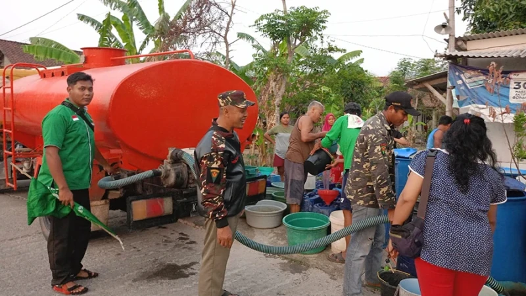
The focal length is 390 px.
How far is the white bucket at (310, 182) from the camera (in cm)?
639.1
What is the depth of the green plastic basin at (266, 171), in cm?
752.3
